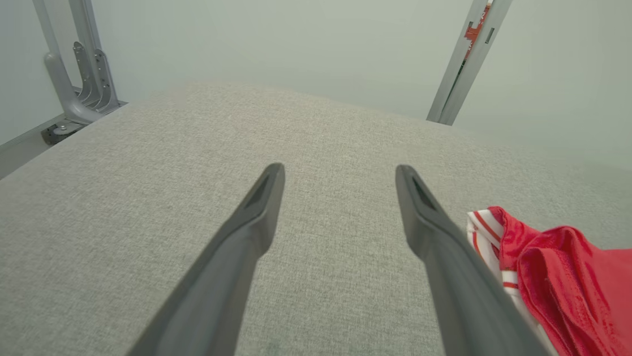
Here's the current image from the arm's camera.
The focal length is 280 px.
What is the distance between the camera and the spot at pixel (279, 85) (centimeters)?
75.6 cm

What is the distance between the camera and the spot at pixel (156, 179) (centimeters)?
25.3 cm

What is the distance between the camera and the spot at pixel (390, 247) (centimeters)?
22.4 cm

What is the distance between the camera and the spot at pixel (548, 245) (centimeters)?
18.2 cm

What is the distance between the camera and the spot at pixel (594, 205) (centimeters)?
30.0 cm

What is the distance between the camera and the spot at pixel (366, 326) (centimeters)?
18.0 cm

